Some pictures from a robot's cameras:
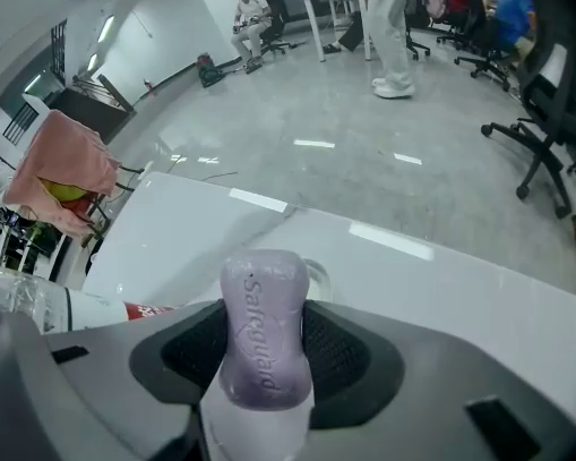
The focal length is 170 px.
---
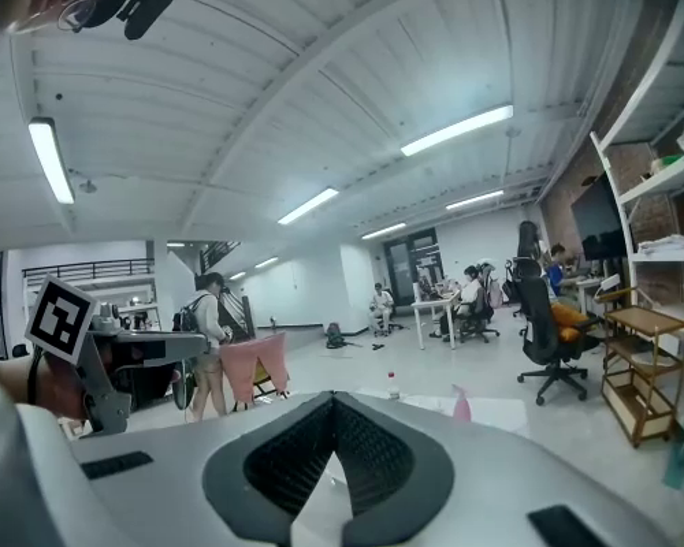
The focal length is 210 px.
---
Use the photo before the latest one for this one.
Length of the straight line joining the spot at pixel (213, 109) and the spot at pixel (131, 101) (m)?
They're about 5.92 m apart.

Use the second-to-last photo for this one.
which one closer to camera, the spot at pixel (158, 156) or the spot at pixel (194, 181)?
The spot at pixel (194, 181) is closest.

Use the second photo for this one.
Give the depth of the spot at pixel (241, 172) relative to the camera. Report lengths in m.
Its depth is about 2.45 m.

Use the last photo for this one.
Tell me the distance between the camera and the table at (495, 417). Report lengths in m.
Somewhere near 0.69 m.

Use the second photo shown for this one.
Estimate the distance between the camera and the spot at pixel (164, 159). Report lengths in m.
The camera is 1.74 m from the spot at pixel (164, 159).

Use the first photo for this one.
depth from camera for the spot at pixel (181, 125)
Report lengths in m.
Approximately 1.52 m.

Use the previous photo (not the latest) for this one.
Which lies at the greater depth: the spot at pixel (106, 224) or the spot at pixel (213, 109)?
The spot at pixel (213, 109) is farther.

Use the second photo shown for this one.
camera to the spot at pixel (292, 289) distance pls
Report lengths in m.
Depth: 5.83 m.

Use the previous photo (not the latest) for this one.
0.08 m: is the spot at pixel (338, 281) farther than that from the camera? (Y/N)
Y

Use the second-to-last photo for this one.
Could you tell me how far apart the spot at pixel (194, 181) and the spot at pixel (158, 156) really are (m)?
Somewhere around 1.67 m.

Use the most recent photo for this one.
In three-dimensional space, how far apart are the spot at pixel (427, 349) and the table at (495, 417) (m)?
It's about 2.45 m.

